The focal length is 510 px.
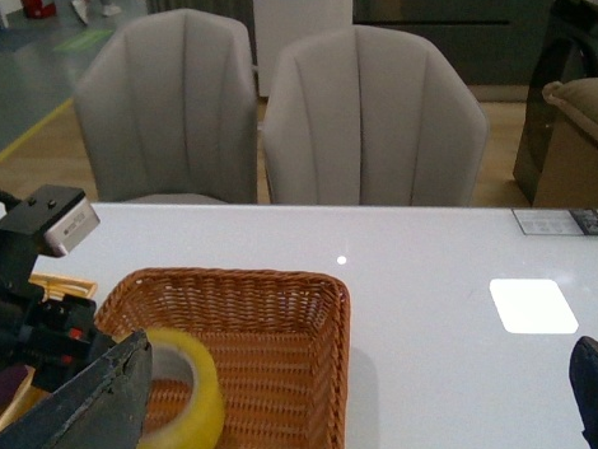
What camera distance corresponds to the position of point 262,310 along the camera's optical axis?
1.773ft

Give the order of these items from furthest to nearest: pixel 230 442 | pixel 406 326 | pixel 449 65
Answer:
pixel 449 65, pixel 406 326, pixel 230 442

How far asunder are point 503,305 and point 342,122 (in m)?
0.534

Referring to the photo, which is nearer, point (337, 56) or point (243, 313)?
point (243, 313)

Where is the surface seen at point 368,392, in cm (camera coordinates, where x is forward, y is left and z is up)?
(50.2, -7.0, -16.9)

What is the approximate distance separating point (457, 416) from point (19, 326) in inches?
15.28

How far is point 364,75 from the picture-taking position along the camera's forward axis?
1.011 m

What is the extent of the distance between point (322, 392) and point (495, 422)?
6.88 inches

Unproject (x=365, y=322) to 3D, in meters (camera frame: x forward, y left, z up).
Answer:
(0.591, -0.079, -0.115)

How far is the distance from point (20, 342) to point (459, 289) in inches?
20.39

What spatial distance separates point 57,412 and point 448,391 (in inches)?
19.38

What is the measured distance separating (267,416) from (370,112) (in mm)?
713

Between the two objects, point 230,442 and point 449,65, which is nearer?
point 230,442

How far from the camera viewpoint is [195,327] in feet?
1.832

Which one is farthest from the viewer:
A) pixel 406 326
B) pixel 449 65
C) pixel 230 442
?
pixel 449 65

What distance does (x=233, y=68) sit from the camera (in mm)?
1116

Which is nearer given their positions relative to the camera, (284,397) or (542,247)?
(284,397)

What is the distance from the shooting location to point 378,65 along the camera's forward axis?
1006 mm

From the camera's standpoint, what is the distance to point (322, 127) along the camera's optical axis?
3.387 ft

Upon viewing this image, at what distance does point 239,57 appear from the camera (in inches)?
43.84

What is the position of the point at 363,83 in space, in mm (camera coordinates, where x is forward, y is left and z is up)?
(1014, -129, 282)

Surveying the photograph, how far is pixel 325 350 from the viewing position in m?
0.498

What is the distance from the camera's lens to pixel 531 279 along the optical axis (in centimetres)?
67.6
